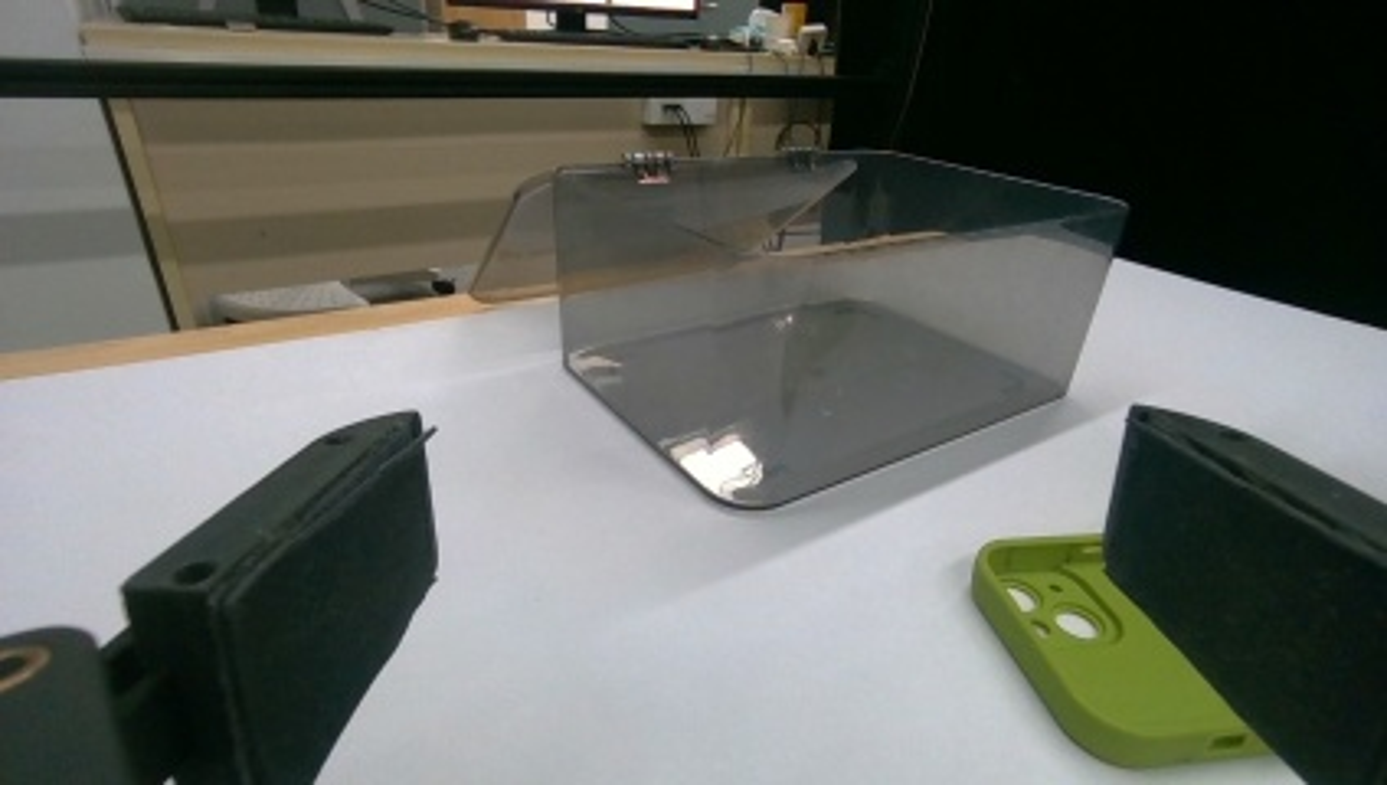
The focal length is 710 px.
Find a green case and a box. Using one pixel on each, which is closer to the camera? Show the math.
Green case: pixel (1133, 704), depth ~ 18.7 cm
Box: pixel (825, 302), depth ~ 23.2 cm
Comparison: 18.7 < 23.2
Closer: green case
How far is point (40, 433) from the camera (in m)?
0.283
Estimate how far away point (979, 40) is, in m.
1.435
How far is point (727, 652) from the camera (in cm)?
20.2
